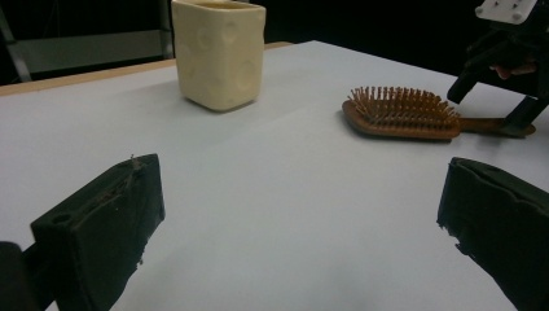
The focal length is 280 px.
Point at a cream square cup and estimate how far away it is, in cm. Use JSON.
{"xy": [218, 25], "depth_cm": 27.0}
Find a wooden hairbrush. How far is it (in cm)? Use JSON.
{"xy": [403, 113], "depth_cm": 31.0}
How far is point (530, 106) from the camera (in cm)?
28.5
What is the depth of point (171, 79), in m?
0.402
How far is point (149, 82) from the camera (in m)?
0.386
